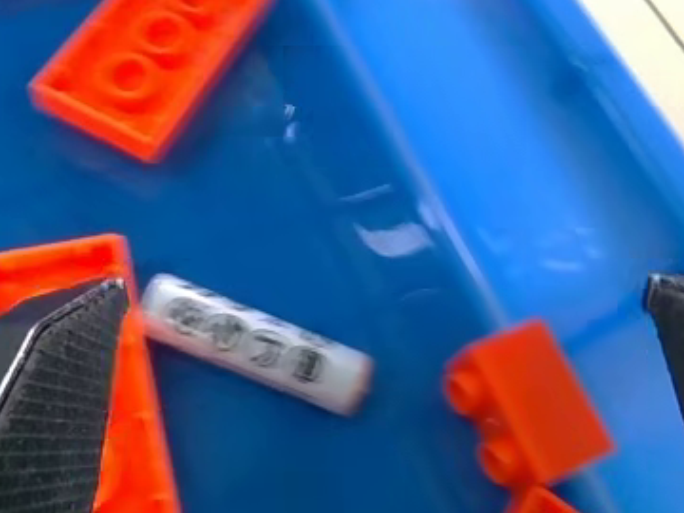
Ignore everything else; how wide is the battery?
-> 0.5 inches
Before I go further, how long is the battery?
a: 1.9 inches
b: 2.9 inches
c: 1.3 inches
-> a: 1.9 inches
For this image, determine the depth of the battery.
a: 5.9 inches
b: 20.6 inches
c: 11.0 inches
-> a: 5.9 inches
